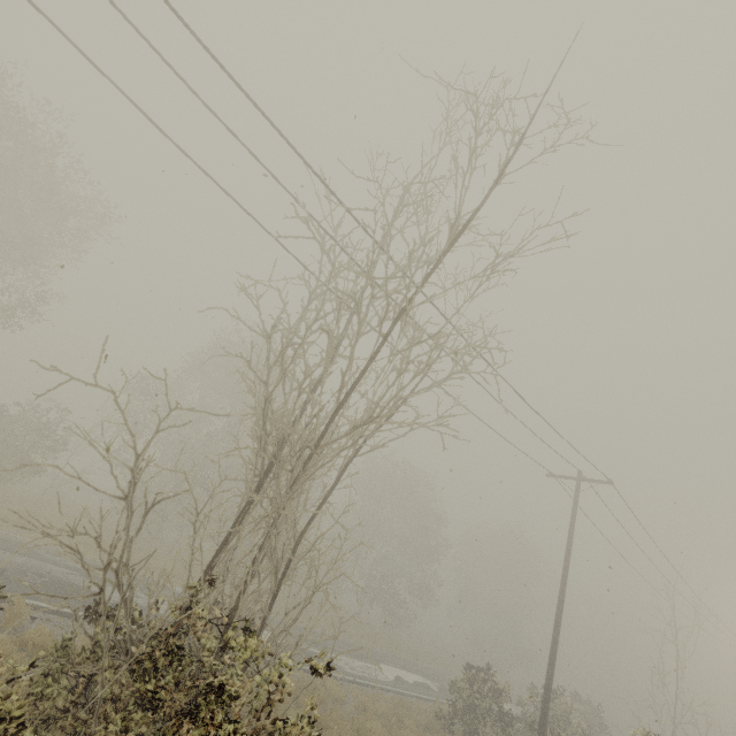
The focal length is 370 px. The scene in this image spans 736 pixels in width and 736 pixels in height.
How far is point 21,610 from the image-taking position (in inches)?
372

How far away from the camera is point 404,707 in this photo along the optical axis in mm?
15898

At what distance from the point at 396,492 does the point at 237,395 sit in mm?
19317

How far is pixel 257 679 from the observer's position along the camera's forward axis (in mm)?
3412

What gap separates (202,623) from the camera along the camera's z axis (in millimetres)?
4719

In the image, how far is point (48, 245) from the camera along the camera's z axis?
22766 mm

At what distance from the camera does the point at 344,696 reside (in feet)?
46.6

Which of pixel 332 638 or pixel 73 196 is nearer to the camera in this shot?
pixel 332 638

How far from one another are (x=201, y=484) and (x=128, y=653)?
20.0 meters

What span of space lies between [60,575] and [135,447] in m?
11.4

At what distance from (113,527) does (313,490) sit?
15.3 meters

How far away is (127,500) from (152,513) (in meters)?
21.4

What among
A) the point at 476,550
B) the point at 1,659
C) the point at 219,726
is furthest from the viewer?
the point at 476,550

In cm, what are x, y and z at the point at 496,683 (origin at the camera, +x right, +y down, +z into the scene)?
(552, 1359, 1584)

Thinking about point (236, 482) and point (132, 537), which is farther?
point (236, 482)

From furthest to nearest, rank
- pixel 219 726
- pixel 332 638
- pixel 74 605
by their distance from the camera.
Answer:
pixel 74 605, pixel 332 638, pixel 219 726

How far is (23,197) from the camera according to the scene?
2058 centimetres

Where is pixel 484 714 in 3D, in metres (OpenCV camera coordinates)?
(5.13, 15.25, 16.19)
